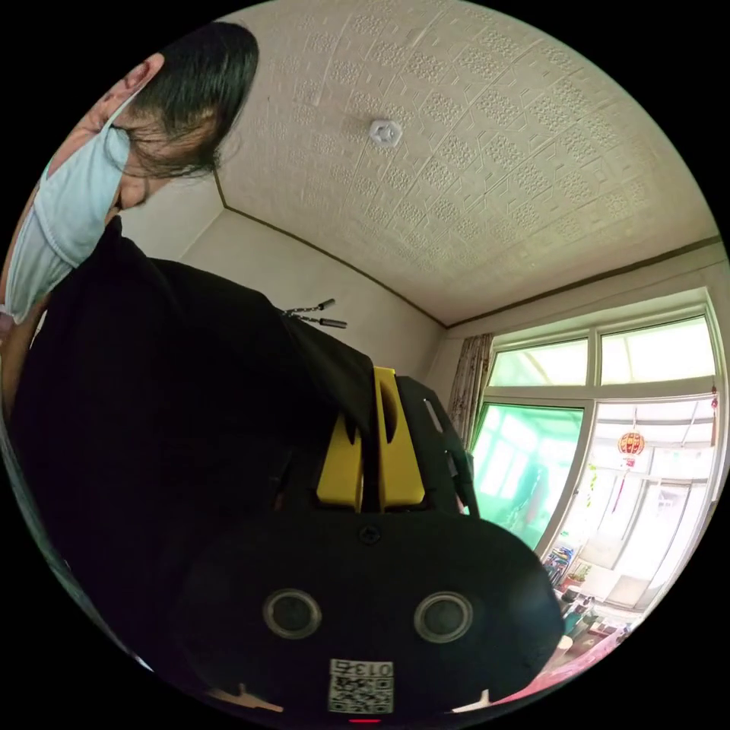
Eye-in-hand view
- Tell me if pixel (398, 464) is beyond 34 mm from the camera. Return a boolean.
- True
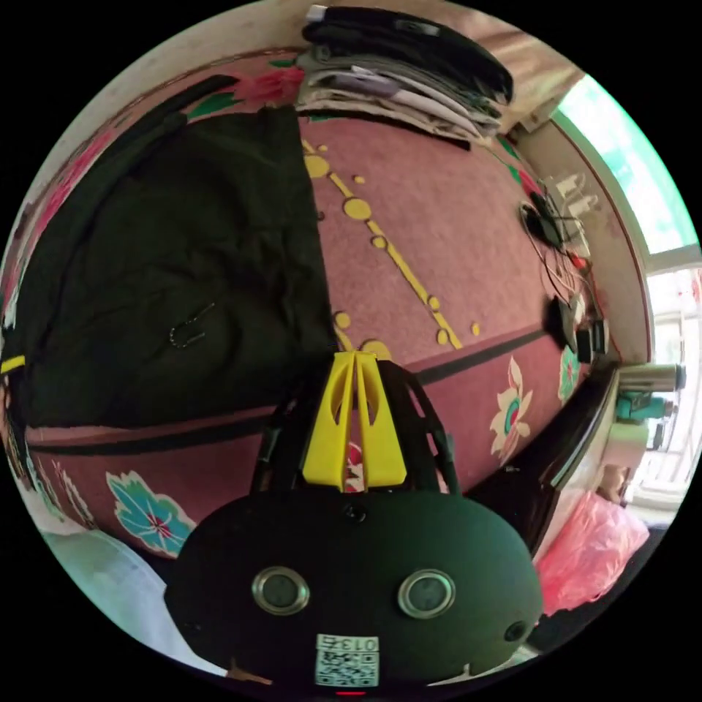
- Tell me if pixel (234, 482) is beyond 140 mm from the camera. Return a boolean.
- True
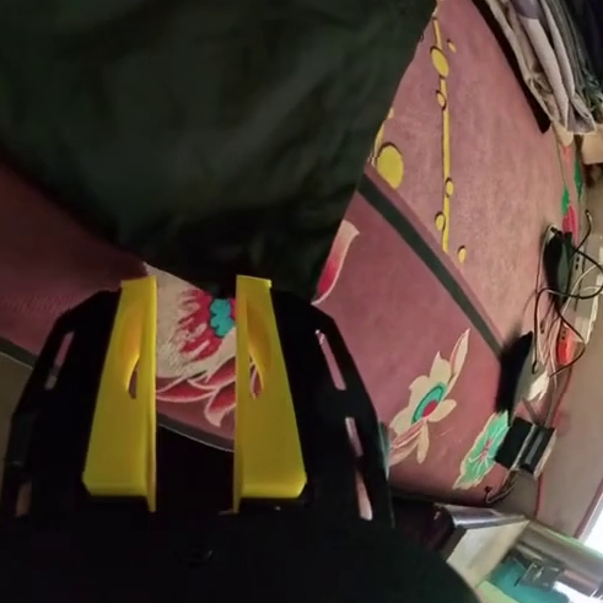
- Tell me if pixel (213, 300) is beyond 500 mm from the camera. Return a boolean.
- False
